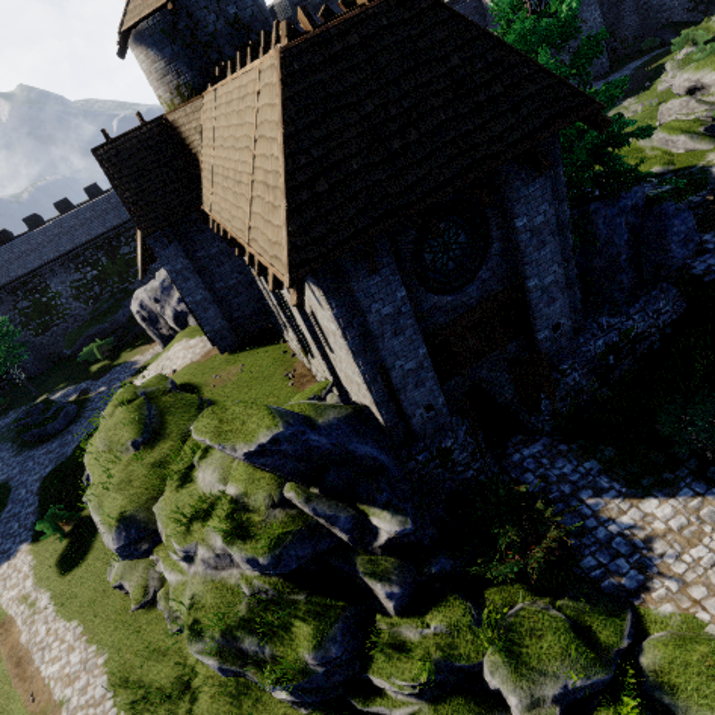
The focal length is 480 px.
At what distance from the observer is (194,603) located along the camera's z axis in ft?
39.4

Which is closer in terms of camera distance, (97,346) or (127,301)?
(97,346)

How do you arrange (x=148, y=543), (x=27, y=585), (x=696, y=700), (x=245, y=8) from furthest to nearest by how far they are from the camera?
(x=27, y=585)
(x=245, y=8)
(x=148, y=543)
(x=696, y=700)

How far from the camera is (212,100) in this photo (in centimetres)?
1604

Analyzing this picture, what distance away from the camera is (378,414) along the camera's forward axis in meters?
11.3

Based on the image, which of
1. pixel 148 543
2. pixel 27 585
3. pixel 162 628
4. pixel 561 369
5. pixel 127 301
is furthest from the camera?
pixel 127 301

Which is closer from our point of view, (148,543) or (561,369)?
(561,369)

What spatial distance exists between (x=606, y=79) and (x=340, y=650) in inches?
2268

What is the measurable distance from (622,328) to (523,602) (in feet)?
24.3

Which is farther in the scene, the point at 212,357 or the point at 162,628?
the point at 212,357

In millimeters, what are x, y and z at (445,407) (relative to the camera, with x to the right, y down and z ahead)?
(2103, 1222, 11668)

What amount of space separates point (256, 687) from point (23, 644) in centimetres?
1158

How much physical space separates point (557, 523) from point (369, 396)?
191 inches

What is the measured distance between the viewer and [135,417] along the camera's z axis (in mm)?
16946

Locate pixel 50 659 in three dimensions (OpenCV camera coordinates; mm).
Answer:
(-10955, 10804, 16515)

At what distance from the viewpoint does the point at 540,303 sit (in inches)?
457

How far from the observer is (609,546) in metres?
10.6

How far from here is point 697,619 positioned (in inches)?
361

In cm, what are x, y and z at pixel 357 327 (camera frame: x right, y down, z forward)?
(-1, -61, 1009)

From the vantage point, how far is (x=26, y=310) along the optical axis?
141 feet

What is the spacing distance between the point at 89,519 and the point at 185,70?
64.4ft

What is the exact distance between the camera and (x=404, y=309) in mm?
10154

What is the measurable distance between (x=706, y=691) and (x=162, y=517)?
12.7 meters
